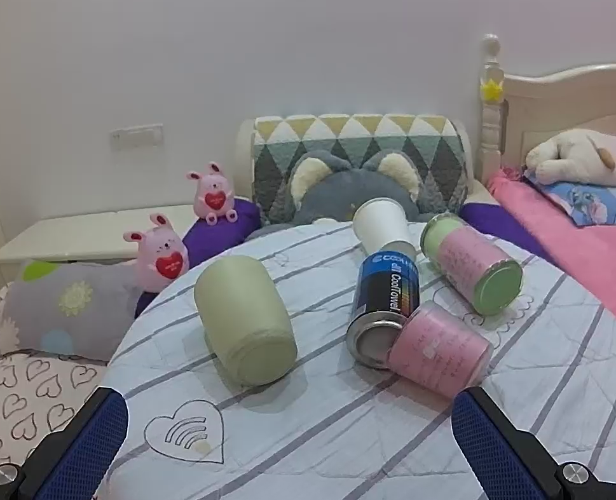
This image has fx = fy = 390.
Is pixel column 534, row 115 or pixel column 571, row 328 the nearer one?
pixel column 571, row 328

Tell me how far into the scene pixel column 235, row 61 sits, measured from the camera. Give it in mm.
1205 mm

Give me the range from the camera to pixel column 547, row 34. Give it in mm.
1045 mm

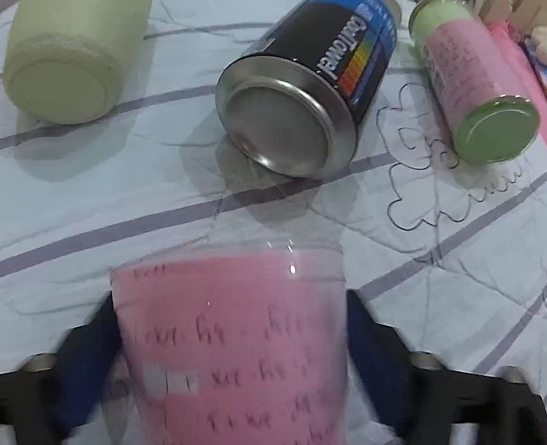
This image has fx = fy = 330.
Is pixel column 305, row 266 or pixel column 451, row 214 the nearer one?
pixel column 305, row 266

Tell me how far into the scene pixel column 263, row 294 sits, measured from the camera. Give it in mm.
70 mm

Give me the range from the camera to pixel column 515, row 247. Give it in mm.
176 mm

